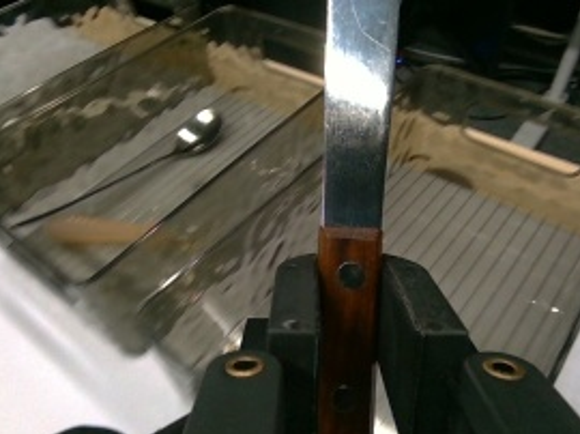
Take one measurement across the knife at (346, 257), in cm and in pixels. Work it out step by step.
Physical size ~ 1.2 cm
Opposite edges: (319, 256), (382, 259)
Size in pixels = sqrt((382 - 319)**2 + (259 - 256)**2) = 63 px
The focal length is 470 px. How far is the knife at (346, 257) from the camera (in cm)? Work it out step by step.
Distance from the camera = focal length * physical size / size in pixels = 470 * 1.2 / 63 = 9.0 cm
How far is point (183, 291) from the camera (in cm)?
22.0
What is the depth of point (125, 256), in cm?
22.5
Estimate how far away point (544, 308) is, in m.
0.275
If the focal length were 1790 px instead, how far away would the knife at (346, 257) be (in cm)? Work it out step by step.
Distance from the camera = focal length * physical size / size in pixels = 1790 * 1.2 / 63 = 34.1 cm
